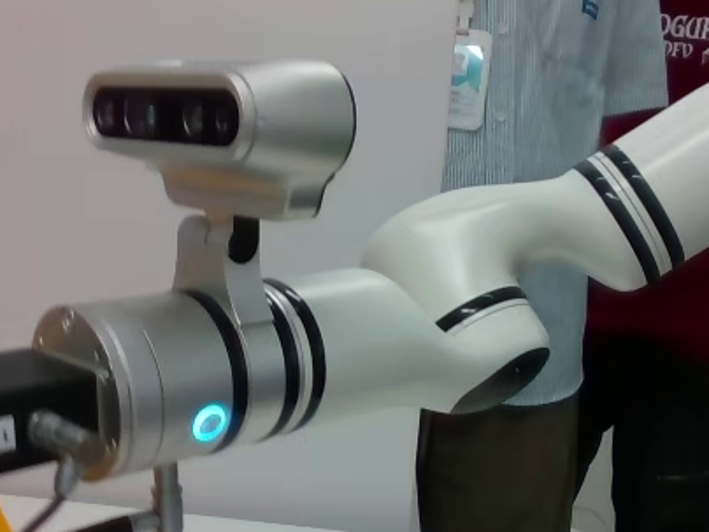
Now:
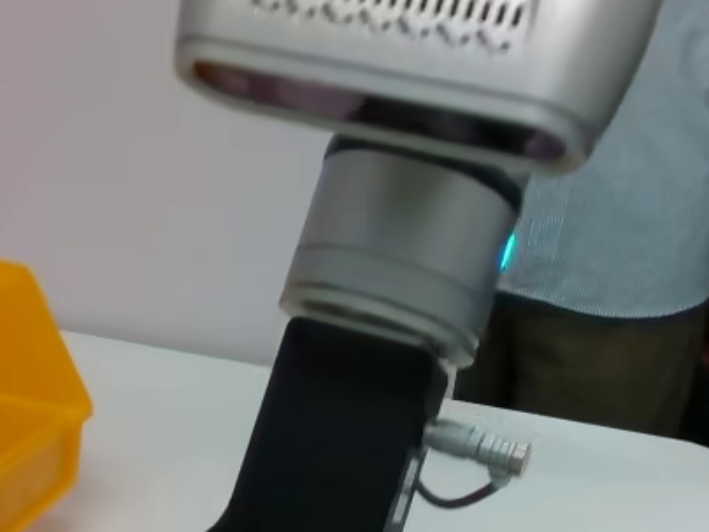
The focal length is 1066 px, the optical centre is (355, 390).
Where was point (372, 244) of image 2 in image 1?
moved
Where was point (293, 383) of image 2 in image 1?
moved
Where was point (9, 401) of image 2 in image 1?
out of view
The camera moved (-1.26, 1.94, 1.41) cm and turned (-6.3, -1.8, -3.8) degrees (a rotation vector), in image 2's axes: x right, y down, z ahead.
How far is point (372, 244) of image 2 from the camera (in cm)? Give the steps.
In image 1: it moved, so can't triangulate
Depth by eye: about 22.5 cm
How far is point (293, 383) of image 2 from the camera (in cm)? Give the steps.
In image 1: it moved, so can't triangulate
Depth by eye: about 23.7 cm
